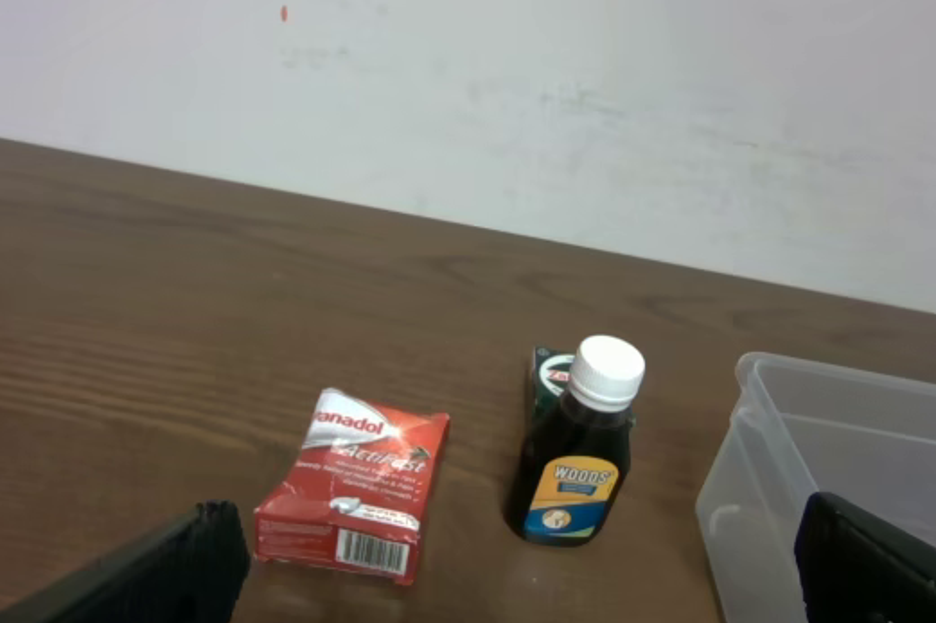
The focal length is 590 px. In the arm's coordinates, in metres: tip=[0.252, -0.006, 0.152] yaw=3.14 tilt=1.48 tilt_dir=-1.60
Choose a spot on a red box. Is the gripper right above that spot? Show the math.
Red box: at (356, 485)
Going straight down, the gripper lands: below the image
Gap right in the image: about -0.038 m
Gap up in the image: about 0.118 m
Image right, in the arm's axes = (cos(yaw), sin(yaw)) = (cos(3.14), sin(3.14)) = (-1.000, 0.002)
Image up, in the arm's axes = (-sin(yaw), cos(yaw)) = (-0.002, -1.000)
Move = gap right * image right + gap up * image up = -0.038 * (-1.000, 0.002) + 0.118 * (-0.002, -1.000) = (0.038, -0.118) m
Target = tip + move = (0.252, -0.006) + (0.038, -0.118) = (0.290, -0.124) m
Length of the move = sqrt(0.038^2 + (-0.118)^2) = 0.124 m
Lined up (within 0.02 m)? 0.124 >= 0.02, so no
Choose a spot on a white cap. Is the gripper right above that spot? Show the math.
White cap: at (608, 370)
Going straight down, the gripper lands: below the image
Gap right in the image: about 0.057 m
Gap up in the image: about 0.135 m
Image right, in the arm's axes = (cos(yaw), sin(yaw)) = (cos(3.14), sin(3.14)) = (-1.000, 0.002)
Image up, in the arm's axes = (-sin(yaw), cos(yaw)) = (-0.002, -1.000)
Move = gap right * image right + gap up * image up = 0.057 * (-1.000, 0.002) + 0.135 * (-0.002, -1.000) = (-0.057, -0.135) m
Target = tip + move = (0.252, -0.006) + (-0.057, -0.135) = (0.195, -0.141) m
Length of the move = sqrt((-0.057)^2 + (-0.135)^2) = 0.147 m
Lined up (within 0.02 m)? 0.147 >= 0.02, so no
